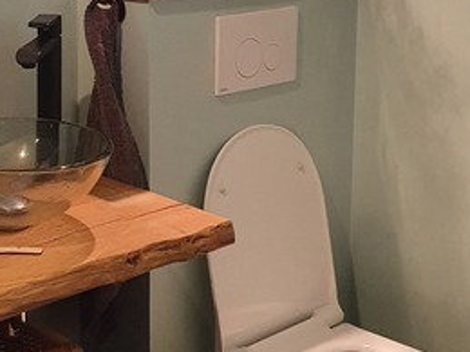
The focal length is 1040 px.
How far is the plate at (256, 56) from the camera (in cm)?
207.9
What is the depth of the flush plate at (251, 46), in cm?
207.9
